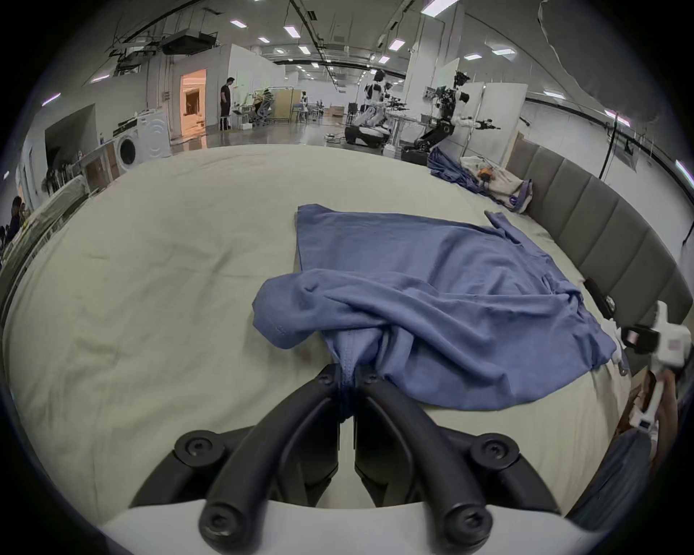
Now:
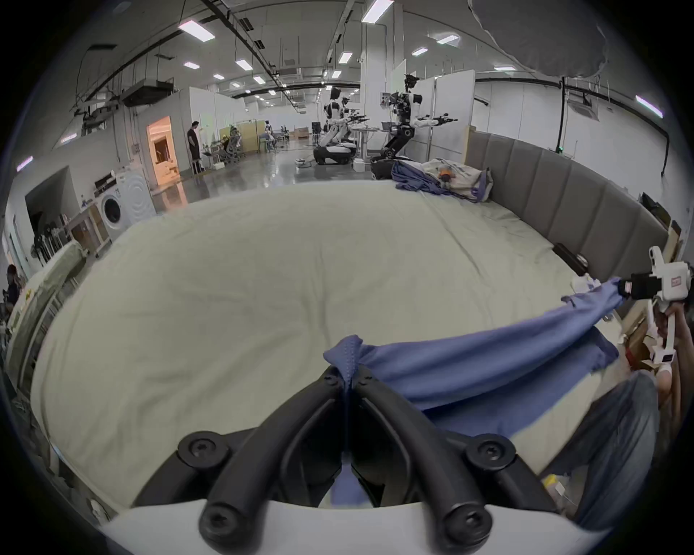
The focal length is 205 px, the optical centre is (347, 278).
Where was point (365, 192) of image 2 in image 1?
[397, 169]
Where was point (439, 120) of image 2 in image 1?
[482, 124]
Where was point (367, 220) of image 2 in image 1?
[396, 194]
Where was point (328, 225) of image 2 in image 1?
[348, 189]
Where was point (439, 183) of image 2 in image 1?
[477, 181]
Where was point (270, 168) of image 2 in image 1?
[298, 137]
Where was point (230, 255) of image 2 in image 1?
[219, 200]
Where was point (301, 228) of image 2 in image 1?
[314, 186]
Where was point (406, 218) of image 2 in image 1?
[441, 204]
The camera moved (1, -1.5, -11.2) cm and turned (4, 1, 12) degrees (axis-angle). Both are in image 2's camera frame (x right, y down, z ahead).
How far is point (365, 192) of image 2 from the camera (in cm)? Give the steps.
Match in image 1: (397, 169)
Lens distortion: too large to triangulate
Depth ≈ 78.1 cm
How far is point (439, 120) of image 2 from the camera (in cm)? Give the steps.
Match in image 1: (482, 124)
Lens distortion: too large to triangulate
Depth ≈ 181.5 cm
